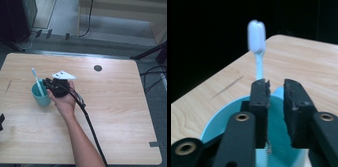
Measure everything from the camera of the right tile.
the cup @ <217, 129> depth estimate (inches):
6.0
the point at <248, 70> range from camera (inches):
14.7
distance the point at <220, 83> to the cup @ <217, 129> (inches):
8.7
distance between the point at <304, 72> and the point at <248, 70> (inches):
5.1
the point at <286, 17> z-depth (inches):
50.6
